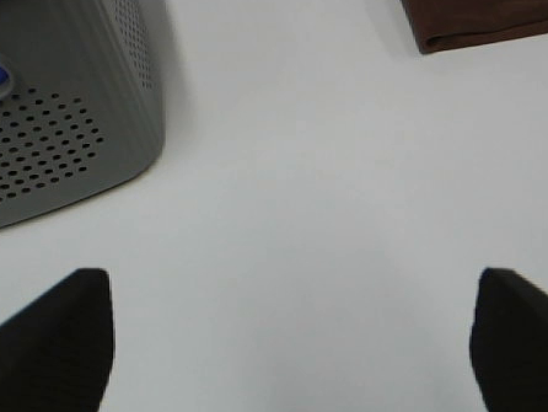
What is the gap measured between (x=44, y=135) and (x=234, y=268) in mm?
156

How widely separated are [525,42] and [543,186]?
15.3cm

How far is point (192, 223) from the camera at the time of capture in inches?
17.70

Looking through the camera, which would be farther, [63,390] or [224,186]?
[224,186]

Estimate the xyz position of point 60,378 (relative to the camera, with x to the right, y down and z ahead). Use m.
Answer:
(-0.033, 0.027, 0.100)

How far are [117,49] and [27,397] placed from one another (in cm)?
33.9

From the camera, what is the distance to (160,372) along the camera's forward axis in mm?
388

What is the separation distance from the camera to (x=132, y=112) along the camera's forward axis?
431mm

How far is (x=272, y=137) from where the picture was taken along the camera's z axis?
1.596 ft

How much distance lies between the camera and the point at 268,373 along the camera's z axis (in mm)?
377

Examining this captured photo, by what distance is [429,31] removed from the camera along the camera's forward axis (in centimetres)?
51.3

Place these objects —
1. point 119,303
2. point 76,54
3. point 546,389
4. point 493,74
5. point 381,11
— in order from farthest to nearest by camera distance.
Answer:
1. point 381,11
2. point 493,74
3. point 119,303
4. point 76,54
5. point 546,389

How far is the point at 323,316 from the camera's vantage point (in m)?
0.39

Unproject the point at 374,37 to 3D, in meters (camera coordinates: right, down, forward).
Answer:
(0.091, -0.152, 0.537)

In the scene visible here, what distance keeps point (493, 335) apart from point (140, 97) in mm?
365

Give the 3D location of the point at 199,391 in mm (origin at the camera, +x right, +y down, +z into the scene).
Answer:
(-44, 110, 377)

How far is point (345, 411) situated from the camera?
35.7cm

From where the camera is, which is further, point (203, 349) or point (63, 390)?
point (203, 349)

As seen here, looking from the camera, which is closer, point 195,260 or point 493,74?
point 195,260

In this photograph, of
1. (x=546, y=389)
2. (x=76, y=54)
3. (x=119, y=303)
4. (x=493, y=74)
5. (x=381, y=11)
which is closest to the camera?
(x=546, y=389)

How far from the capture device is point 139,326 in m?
0.41

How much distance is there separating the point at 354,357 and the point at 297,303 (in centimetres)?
5.0

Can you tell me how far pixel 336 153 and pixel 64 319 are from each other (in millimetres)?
380
